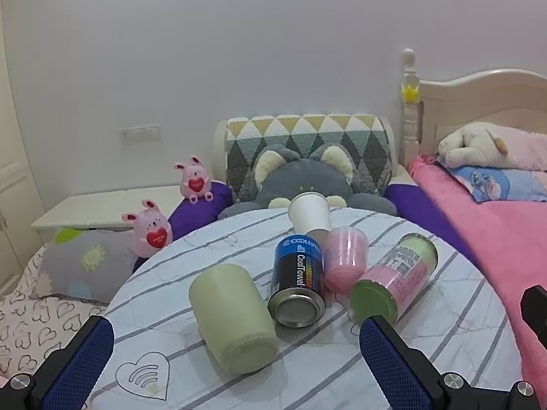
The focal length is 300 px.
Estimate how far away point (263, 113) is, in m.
1.234
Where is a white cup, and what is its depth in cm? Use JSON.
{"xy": [309, 209], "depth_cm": 45.6}
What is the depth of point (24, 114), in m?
1.435
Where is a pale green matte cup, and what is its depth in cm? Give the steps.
Pixel: (234, 320)
Opposite edges: (201, 335), (265, 303)
Span in the image = sqrt((265 - 201)**2 + (335 - 303)**2) = 72 px
True span ~ 7.2 cm
Depth = focal length * true span / span in the image = 300 * 7.2 / 72 = 30.0 cm
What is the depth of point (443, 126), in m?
1.029
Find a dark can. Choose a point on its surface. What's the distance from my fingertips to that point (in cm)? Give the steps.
Where the fingertips would meet: at (233, 309), depth ~ 13.1 cm
Dark can: at (296, 303), depth ~ 30.6 cm
Forward = object depth - fingertip depth = 30.6 - 13.1 = 17.5 cm
Right of the fingertips ~ 6.6 cm
Down from the fingertips ~ 4.1 cm
Distance = sqrt(forward**2 + right**2 + down**2) = sqrt(17.5**2 + 6.6**2 + 4.1**2) = 19.1 cm
